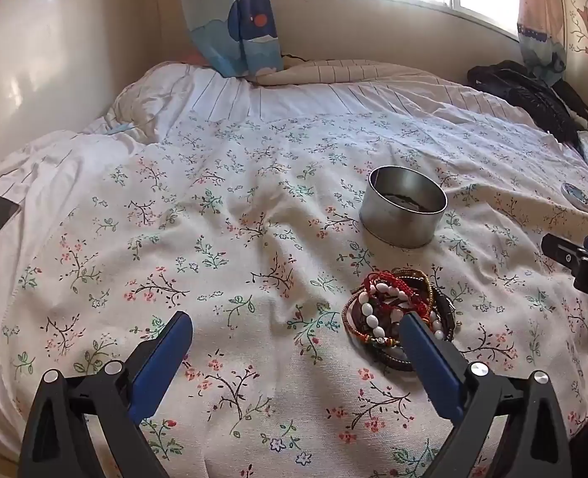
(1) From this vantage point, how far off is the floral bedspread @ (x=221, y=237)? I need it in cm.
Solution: 30.3 centimeters
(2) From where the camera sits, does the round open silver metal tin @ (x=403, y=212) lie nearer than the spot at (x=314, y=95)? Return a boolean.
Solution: True
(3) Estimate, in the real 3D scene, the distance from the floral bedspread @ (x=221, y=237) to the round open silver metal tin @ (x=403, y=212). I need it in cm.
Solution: 20.8 centimeters
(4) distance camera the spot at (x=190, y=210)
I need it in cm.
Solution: 30.7 centimeters
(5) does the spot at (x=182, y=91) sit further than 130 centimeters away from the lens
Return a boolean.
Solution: False
